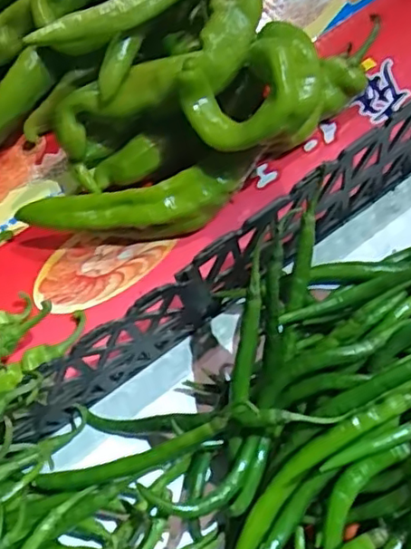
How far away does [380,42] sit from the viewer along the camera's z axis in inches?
22.35

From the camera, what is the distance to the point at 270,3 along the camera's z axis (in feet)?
1.97

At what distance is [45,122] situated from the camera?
566 mm

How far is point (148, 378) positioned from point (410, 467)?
0.20 metres

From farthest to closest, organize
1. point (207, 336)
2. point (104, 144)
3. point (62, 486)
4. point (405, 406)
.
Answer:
point (104, 144), point (207, 336), point (62, 486), point (405, 406)

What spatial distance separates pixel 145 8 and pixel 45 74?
13.8cm

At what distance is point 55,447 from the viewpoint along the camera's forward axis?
44.5 centimetres

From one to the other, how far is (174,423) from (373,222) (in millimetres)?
222

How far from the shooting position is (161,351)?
1.551 ft

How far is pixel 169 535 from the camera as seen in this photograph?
426 millimetres

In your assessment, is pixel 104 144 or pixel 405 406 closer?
pixel 405 406

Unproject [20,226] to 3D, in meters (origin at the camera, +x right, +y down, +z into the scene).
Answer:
(-0.169, -0.044, 0.545)

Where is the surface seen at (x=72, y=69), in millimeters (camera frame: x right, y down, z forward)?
(-125, -194, 560)

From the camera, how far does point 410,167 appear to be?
0.50 metres

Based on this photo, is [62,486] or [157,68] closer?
[62,486]

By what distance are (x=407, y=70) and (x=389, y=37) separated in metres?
0.04

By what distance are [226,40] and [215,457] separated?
1.056 ft

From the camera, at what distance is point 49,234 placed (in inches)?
21.23

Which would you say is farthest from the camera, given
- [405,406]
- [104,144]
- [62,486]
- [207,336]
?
[104,144]

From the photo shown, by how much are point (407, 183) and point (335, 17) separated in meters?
0.20

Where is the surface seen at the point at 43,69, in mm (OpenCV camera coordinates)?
(-153, -193, 555)

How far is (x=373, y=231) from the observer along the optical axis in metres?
0.49
